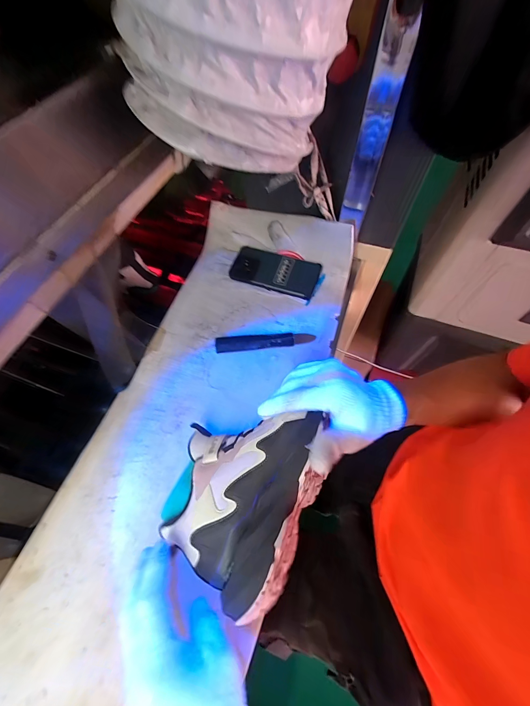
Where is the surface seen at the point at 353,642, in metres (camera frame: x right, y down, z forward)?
(0.116, 0.380, 0.408)

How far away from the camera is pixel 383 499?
47.2cm

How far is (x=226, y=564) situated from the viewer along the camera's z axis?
0.304 metres

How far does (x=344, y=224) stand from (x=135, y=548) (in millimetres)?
562

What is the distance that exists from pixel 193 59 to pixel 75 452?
1.701 ft

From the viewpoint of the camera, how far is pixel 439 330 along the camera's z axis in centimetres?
84.0

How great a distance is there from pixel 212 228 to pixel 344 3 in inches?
16.26

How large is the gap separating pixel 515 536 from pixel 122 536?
410mm

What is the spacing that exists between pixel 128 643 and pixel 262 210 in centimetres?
63.5

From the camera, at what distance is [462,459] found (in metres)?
0.310

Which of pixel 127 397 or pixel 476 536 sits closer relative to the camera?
pixel 476 536

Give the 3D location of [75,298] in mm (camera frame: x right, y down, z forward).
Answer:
(-219, -64, 335)

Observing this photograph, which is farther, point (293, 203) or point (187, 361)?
point (293, 203)

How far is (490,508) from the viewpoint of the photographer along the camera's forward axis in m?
0.258

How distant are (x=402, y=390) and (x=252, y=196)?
0.439 meters

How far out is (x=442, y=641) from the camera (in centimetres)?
30.7

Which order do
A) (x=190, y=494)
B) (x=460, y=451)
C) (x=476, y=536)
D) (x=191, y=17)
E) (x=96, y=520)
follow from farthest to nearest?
1. (x=96, y=520)
2. (x=190, y=494)
3. (x=460, y=451)
4. (x=476, y=536)
5. (x=191, y=17)

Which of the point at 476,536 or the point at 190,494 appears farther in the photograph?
the point at 190,494

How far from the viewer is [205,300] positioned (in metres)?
0.542

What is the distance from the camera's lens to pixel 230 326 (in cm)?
52.4

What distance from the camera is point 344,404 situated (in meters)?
0.328

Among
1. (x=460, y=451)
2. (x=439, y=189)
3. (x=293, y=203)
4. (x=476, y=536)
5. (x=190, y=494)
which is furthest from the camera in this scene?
(x=439, y=189)

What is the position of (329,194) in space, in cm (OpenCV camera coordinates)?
(10.0, -24.8, 45.2)
